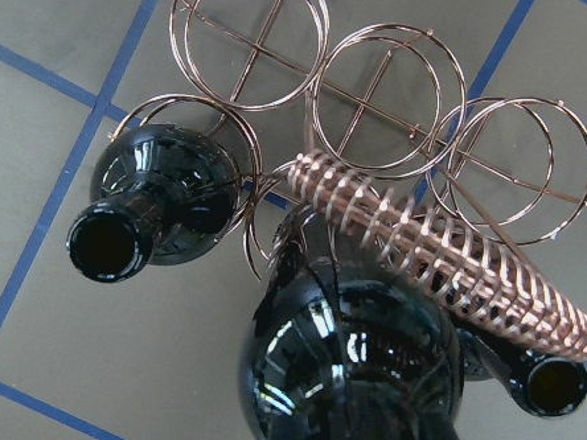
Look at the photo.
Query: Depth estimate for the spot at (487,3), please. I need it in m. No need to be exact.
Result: 0.44
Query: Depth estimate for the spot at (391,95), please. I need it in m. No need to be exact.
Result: 0.45
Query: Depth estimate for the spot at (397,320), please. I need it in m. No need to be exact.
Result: 0.17
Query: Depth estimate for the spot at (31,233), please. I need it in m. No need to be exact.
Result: 0.47
